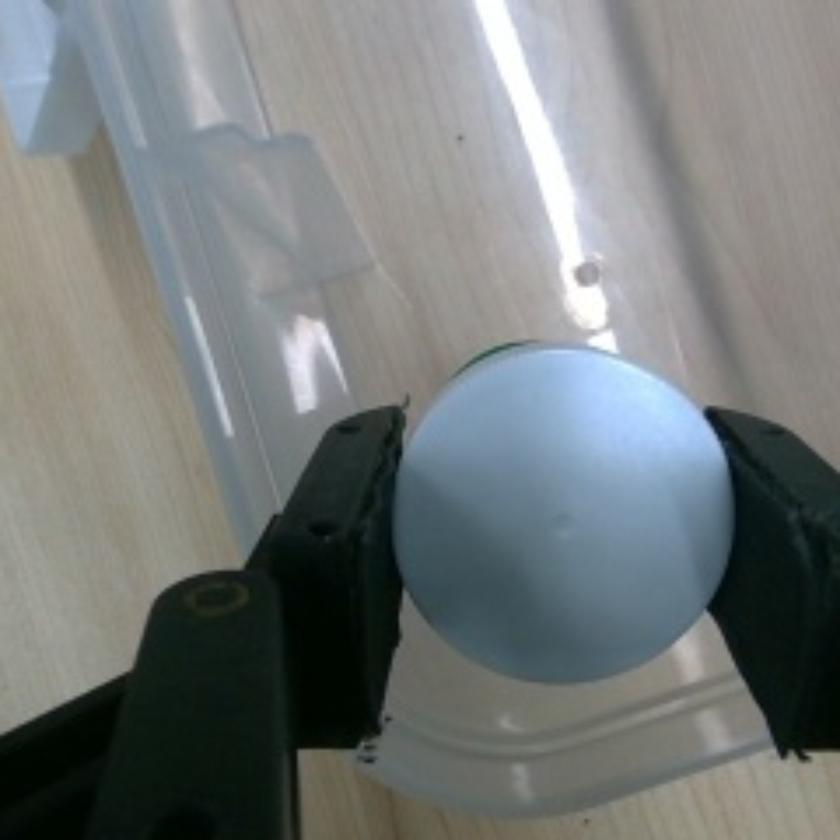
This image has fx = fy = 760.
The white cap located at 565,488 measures four centimetres across.
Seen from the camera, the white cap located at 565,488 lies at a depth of nine centimetres.
